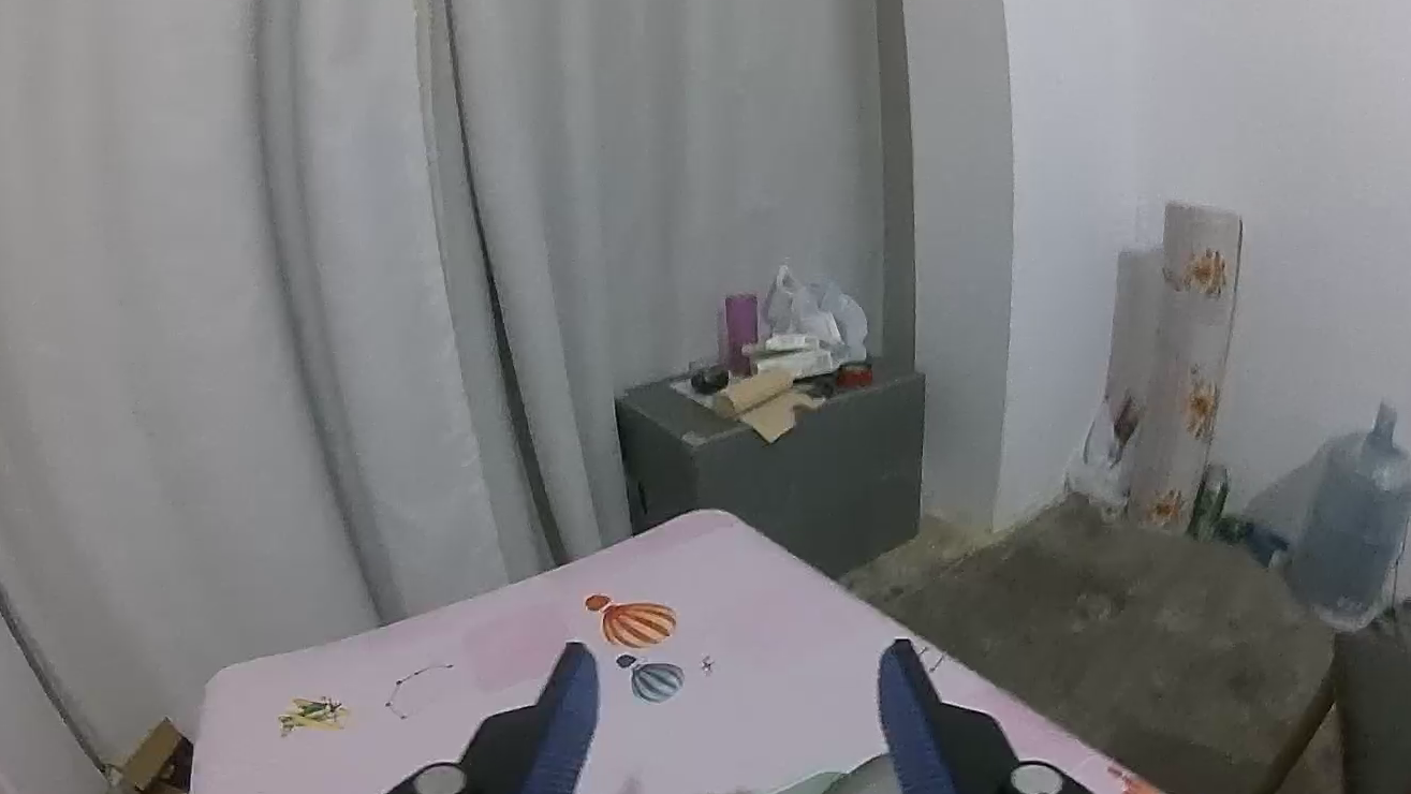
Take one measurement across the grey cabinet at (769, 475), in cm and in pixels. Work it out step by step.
True span ≈ 60.8 cm
Endpoints: (627, 485), (922, 465)
Apparent span = √((922 - 627)² + (485 - 465)²) = 296 px
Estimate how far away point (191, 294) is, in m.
0.62
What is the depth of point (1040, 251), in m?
1.21
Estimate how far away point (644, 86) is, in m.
1.02
